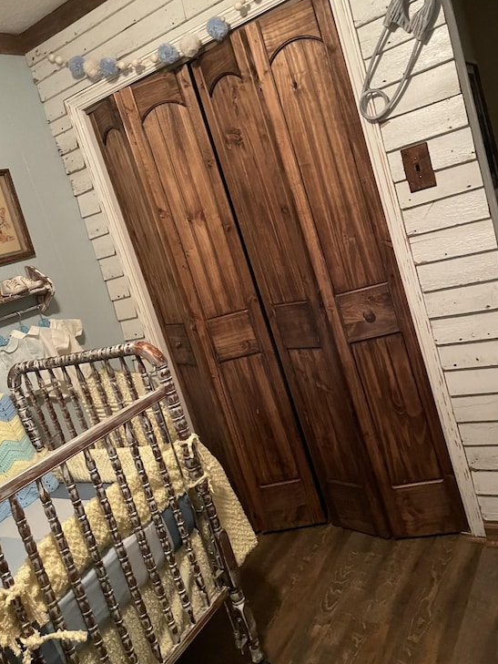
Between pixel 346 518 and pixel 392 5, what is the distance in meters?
1.95

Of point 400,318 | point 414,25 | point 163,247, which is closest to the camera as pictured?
point 414,25

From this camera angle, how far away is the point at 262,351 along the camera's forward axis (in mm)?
2426

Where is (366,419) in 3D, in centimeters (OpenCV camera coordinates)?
(46, 34, 224)

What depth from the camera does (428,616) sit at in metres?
1.88

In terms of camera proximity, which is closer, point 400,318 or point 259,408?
point 400,318

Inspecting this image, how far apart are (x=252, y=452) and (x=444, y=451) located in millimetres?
846

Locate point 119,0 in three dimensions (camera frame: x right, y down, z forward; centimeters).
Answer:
(-51, -132, 225)

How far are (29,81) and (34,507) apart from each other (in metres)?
1.85

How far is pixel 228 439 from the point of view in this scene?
2584 mm

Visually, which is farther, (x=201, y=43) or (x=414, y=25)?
(x=201, y=43)

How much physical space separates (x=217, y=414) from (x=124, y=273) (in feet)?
2.53

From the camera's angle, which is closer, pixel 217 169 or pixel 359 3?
pixel 359 3

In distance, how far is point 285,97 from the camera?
6.67ft

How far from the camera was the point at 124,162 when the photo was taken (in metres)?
2.45

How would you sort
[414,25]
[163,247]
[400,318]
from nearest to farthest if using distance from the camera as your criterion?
[414,25] < [400,318] < [163,247]

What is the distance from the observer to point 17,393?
2117 millimetres

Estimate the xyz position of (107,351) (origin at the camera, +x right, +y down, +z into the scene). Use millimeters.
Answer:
(-442, 59, 1793)

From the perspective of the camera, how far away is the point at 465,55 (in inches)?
109

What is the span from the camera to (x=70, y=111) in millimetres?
2484

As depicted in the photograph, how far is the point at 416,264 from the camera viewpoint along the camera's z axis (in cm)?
196

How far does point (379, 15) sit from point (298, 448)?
1.69m

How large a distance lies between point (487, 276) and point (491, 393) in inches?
16.2
